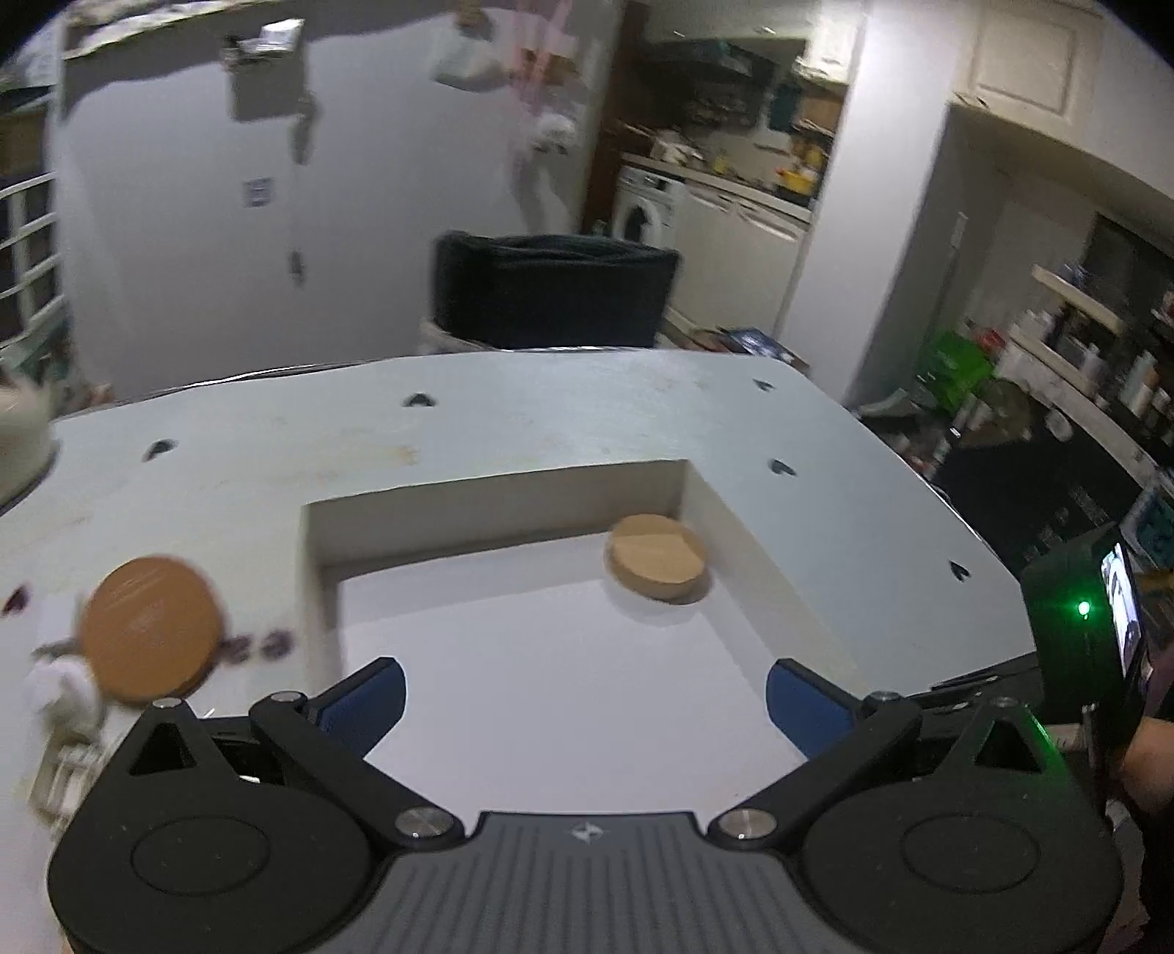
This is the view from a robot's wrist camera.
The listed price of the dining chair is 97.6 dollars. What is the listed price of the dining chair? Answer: The listed price of the dining chair is 97.6 dollars.
What's the length of the vector from the dark chair near x=551, y=298 to the shallow white tray near x=485, y=500? I need it in centimeters. Answer: 48.3
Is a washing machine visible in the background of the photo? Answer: Yes, a washing machine is visible in the background.
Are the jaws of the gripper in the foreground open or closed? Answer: The jaws of the gripper are open.
Please report the distance between the lens and the thick round wooden disc near x=655, y=557. I need it in centimeters. Answer: 35.9
Looking at the picture, what's the actual width of the thick round wooden disc near x=655, y=557? I need it in centimeters. Answer: 7.0
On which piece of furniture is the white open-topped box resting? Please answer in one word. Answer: Table
